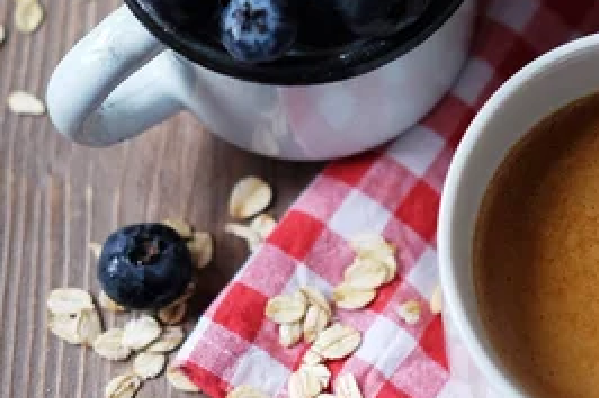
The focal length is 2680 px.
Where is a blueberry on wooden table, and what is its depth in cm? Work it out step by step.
Position in the image: (145, 266)
Edges: (97, 270), (192, 264)
Size in the image = sqrt((192 - 97)^2 + (270 - 264)^2) = 95 px
True size ≈ 1.8 cm
Depth = focal length * true size / size in the image = 2680 * 1.8 / 95 = 50.8 cm
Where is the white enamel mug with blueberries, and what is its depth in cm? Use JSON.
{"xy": [296, 79], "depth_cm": 46.4}
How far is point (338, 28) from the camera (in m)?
0.46
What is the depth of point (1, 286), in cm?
51.1
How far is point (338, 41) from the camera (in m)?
0.46
